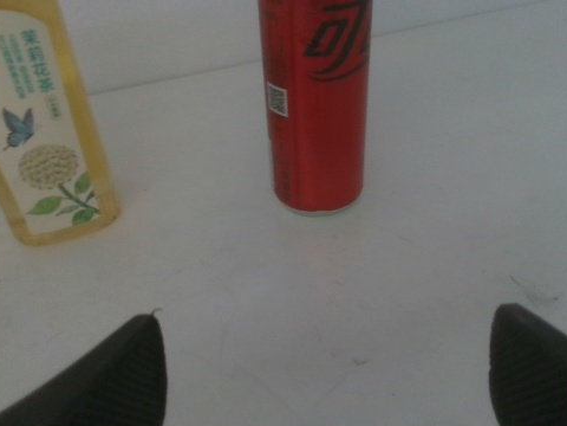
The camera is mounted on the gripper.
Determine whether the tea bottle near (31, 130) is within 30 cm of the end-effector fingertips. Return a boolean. True
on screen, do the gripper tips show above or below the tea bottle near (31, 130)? Below
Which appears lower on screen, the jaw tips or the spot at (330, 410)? The spot at (330, 410)
